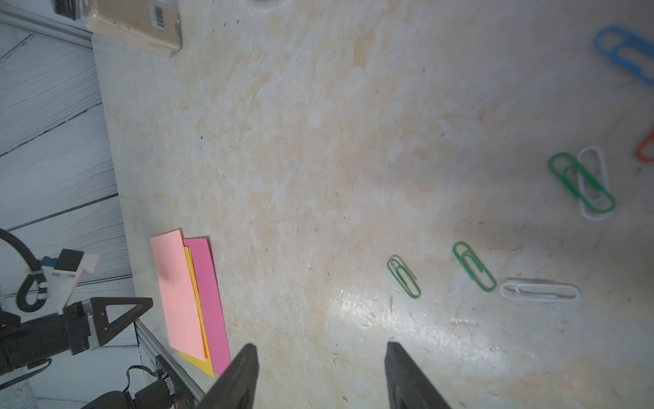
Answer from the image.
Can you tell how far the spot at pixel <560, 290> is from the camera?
about 104 mm
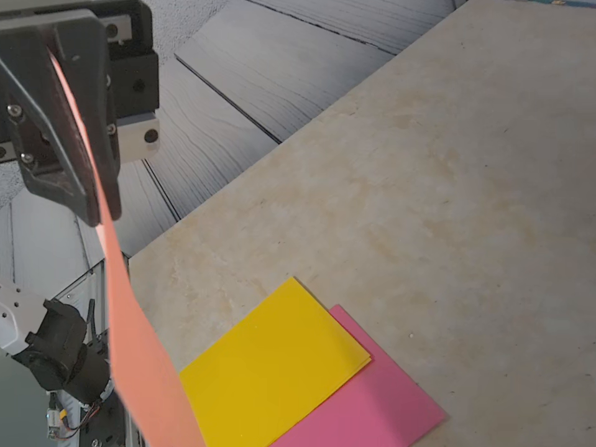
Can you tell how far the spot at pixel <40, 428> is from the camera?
about 526 mm
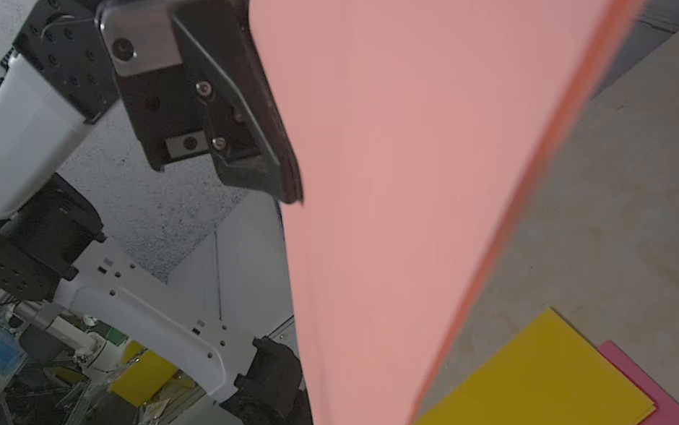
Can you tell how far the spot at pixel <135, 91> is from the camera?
about 199 mm
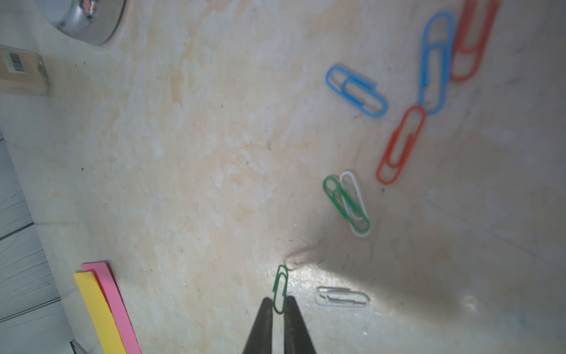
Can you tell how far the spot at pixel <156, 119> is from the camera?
about 154 mm
